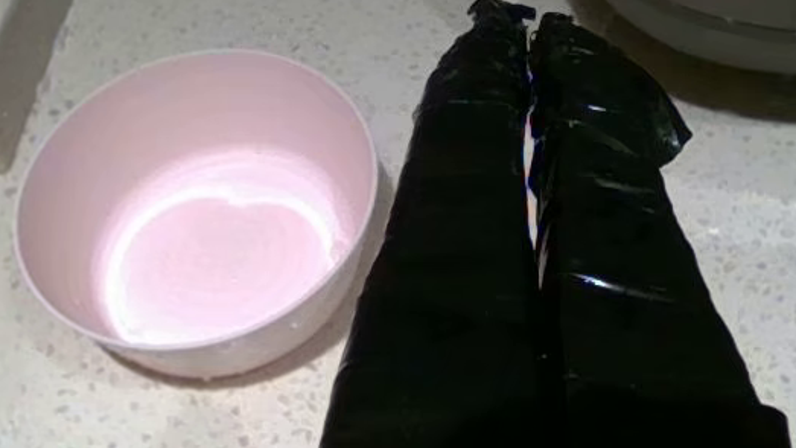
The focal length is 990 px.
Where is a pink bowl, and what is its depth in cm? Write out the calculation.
Pixel: (197, 201)
Edges: (35, 159), (354, 254)
Apparent span = √((354 − 35)² + (254 − 159)²) = 333 px
True span ≈ 11.4 cm
Depth = focal length × true span / apparent span = 990 × 11.4 / 333 = 33.9 cm
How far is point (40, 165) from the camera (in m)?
0.336
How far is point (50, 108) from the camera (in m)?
0.405
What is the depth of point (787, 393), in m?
0.317
